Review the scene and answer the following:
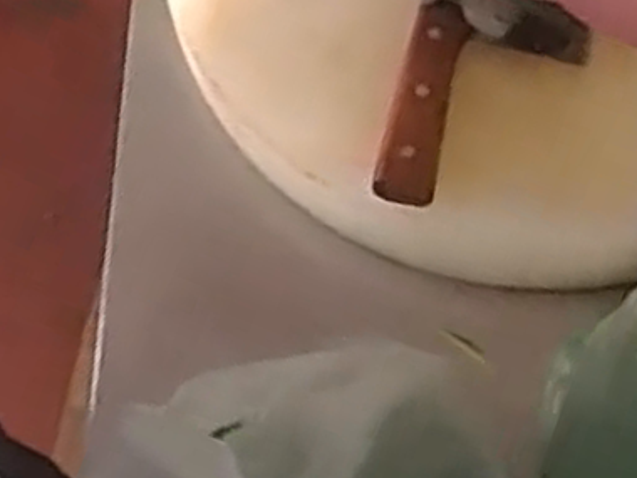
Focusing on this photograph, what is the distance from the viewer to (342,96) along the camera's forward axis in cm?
65.6

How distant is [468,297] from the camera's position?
2.306ft

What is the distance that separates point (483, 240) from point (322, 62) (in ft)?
0.448

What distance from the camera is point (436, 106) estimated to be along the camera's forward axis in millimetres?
634

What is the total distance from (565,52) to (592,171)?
0.081 meters

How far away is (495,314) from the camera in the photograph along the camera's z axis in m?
0.700

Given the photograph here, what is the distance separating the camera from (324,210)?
691mm

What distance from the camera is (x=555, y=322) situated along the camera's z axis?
0.687 meters

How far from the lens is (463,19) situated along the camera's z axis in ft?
2.229

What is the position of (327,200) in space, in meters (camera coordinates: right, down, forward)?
(0.006, -0.022, 0.673)

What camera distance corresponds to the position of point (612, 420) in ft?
1.825

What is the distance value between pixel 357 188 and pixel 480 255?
0.258 feet

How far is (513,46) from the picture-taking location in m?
0.676

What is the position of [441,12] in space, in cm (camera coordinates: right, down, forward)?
(7.1, -12.9, 67.1)

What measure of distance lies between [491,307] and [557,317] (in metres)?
0.040

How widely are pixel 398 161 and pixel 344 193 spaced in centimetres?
4.8

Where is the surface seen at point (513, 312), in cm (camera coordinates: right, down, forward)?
(11.8, 4.5, 69.5)

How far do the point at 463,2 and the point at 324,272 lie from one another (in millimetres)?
190
